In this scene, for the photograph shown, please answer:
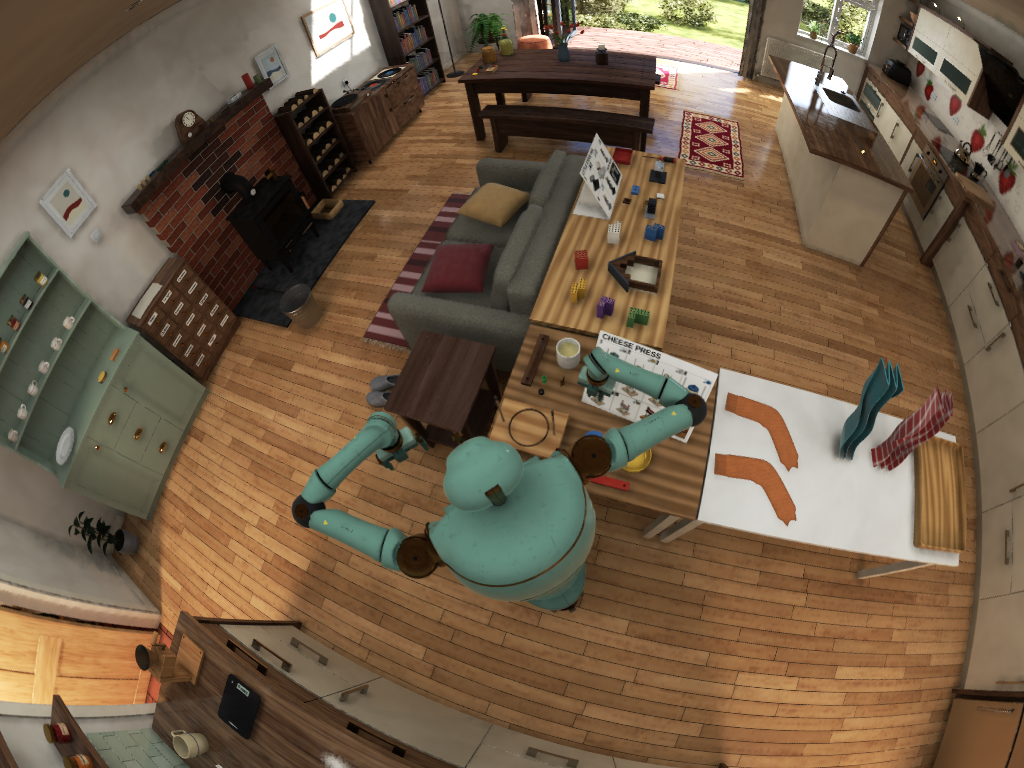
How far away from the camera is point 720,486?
1.35m

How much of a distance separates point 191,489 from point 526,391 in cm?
265.9

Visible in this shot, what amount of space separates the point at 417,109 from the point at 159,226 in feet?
10.98

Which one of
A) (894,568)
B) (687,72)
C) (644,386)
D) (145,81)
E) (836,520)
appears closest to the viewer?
(644,386)

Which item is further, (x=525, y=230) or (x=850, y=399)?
(x=850, y=399)

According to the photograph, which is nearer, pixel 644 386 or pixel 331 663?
pixel 644 386

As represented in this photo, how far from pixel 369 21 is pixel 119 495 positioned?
17.470 ft

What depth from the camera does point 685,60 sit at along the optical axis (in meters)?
4.79

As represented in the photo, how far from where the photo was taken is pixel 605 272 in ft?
6.00

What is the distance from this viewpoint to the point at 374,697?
55.99 inches

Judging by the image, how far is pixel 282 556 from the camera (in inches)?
85.50

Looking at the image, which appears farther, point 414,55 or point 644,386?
point 414,55

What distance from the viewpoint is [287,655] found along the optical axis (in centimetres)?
144.2

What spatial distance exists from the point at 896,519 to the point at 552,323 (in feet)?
5.52

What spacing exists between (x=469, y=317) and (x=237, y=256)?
2551 millimetres

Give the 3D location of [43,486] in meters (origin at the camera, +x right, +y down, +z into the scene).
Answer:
(-3.359, 0.735, 1.637)

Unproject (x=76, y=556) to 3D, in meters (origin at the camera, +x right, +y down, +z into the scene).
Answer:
(-3.238, 1.283, 1.772)

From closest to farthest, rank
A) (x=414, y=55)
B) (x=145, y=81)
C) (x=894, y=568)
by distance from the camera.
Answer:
(x=894, y=568) < (x=145, y=81) < (x=414, y=55)

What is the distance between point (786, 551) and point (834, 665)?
0.78 metres

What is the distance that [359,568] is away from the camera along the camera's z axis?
2107mm

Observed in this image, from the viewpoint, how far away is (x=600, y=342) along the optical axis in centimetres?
141.7

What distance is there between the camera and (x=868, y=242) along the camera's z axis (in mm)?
2437

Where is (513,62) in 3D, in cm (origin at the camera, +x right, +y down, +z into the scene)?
(1.5, -317.5, 337.4)
